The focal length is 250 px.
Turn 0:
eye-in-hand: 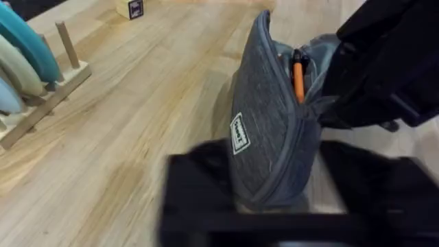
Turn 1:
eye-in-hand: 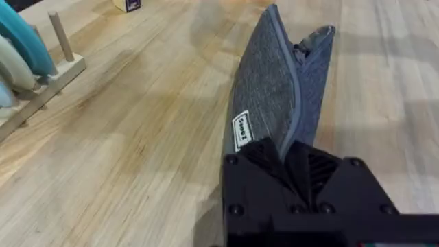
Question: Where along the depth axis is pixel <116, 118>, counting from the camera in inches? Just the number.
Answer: 10.4

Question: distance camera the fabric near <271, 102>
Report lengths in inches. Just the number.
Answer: 8.1

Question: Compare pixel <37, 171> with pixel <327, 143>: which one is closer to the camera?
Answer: pixel <37, 171>

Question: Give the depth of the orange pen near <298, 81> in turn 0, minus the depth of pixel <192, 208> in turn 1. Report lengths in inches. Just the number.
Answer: 3.3

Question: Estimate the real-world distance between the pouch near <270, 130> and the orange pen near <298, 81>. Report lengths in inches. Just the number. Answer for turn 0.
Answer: 5.2

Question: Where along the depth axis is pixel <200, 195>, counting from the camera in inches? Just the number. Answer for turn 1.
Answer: 9.0

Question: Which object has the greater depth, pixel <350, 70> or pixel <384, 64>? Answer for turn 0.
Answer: pixel <350, 70>

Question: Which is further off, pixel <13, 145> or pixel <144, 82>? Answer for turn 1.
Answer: pixel <144, 82>

